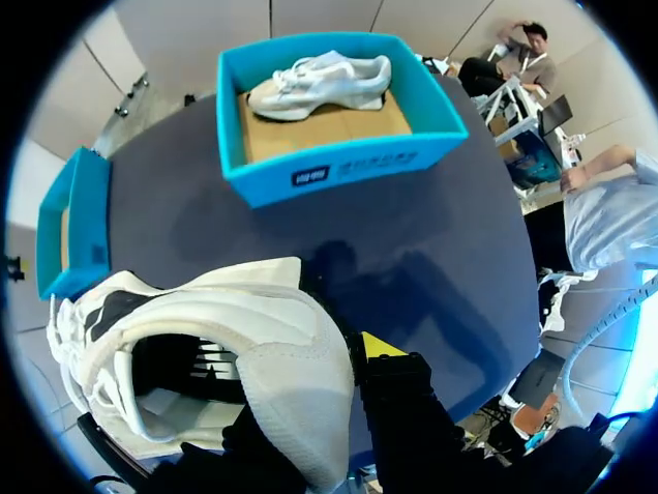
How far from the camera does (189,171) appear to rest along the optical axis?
0.357 metres

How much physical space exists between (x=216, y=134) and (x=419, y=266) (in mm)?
493

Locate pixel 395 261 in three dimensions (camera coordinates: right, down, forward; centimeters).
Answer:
(12.1, 2.6, 38.1)

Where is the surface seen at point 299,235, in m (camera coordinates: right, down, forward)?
(-0.050, -0.019, 0.368)

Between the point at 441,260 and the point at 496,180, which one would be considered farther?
the point at 496,180

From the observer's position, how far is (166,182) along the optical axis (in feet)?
1.145

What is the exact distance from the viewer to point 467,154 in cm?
43.1

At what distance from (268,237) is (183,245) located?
0.562 ft

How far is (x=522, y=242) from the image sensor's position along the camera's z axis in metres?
0.430

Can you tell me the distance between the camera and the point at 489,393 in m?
0.374

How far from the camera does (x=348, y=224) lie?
379 mm

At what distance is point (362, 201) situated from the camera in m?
0.386

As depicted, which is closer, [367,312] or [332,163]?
[332,163]

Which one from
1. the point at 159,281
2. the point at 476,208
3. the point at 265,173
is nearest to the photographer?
the point at 265,173

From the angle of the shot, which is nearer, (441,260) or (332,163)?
(332,163)

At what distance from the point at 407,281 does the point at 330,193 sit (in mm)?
212

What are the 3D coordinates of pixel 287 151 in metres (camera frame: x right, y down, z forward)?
(-0.080, -0.178, 0.376)

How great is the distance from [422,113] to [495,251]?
1.171 feet

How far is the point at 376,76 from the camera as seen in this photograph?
0.350 metres

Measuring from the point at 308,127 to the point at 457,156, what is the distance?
35.1cm

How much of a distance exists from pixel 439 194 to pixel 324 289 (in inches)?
11.96

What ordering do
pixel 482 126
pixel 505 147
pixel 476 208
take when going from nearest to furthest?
pixel 476 208
pixel 482 126
pixel 505 147

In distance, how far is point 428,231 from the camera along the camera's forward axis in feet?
1.296
